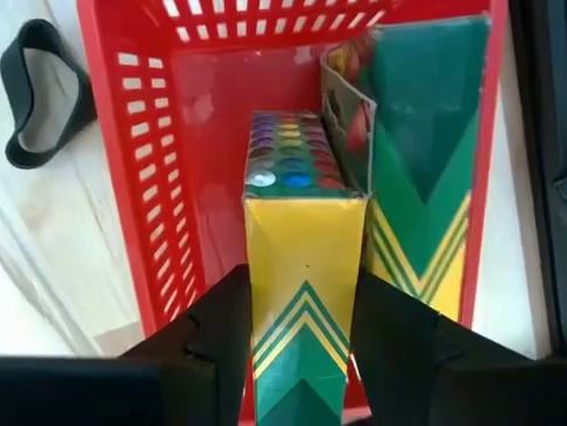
> State the distance between the gripper fingertips and the yellow-green printed box seen at (300, 250). Give it in meters. Just the number.
0.028
